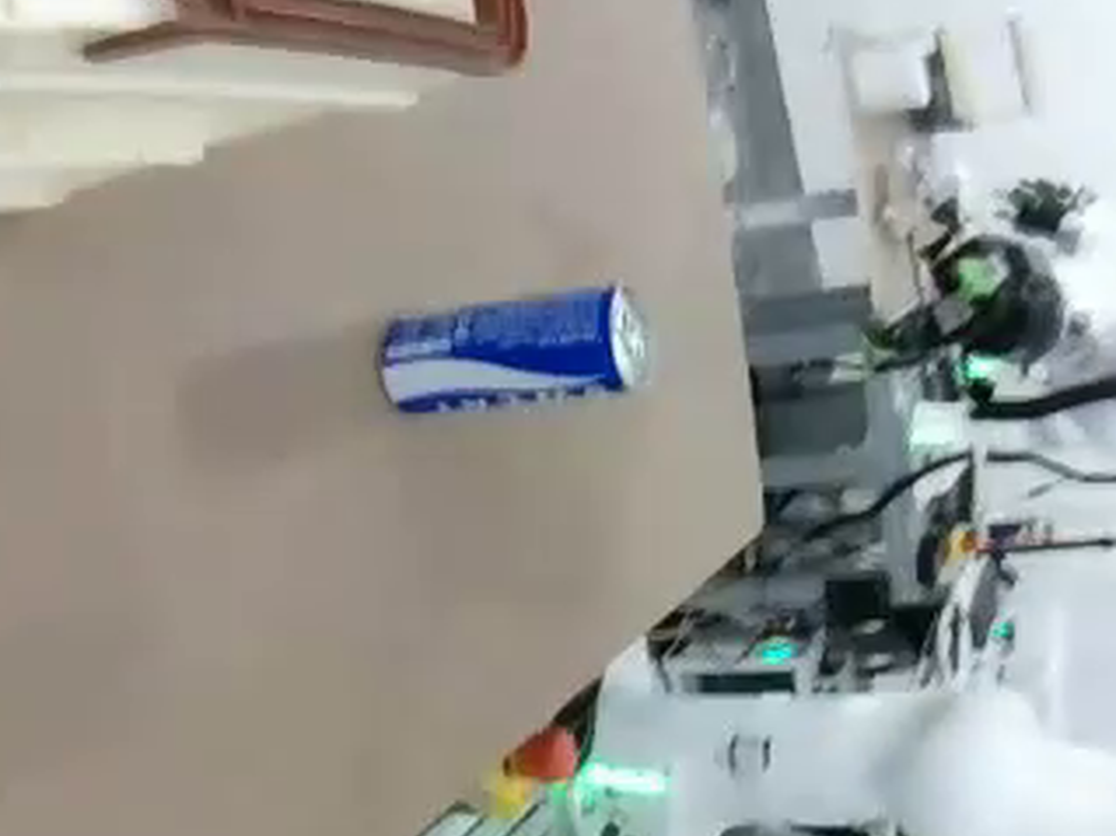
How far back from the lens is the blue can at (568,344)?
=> 58.7 centimeters
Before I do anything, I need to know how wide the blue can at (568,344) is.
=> 5.0 centimeters
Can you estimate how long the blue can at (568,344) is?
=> 13.3 centimeters
